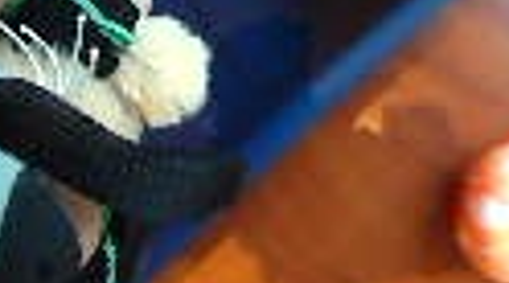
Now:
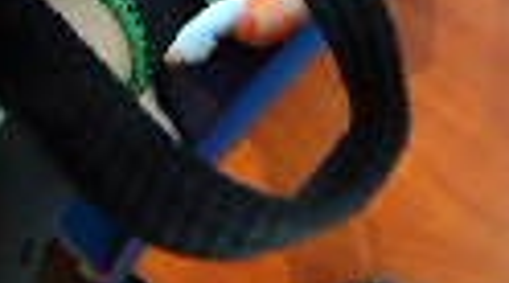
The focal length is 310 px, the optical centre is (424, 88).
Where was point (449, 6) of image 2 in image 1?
[475, 78]
